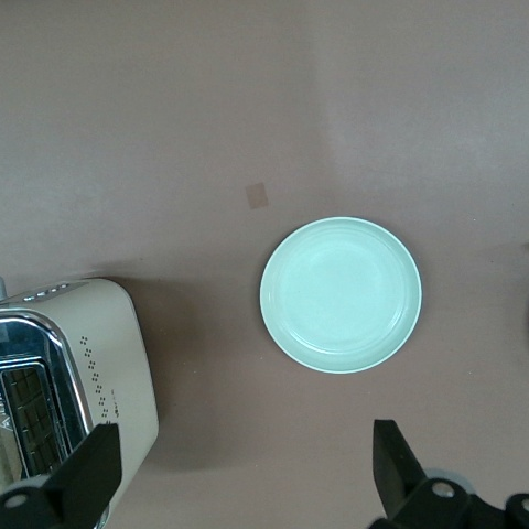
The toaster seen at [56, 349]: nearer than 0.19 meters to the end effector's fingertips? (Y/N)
N

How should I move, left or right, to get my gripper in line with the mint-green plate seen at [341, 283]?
right

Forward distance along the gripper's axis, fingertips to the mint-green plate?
around 0.381 meters

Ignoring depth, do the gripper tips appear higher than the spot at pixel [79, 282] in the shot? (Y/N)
N

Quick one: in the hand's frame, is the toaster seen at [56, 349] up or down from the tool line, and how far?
down: 0.032 meters

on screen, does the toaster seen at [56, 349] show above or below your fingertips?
above

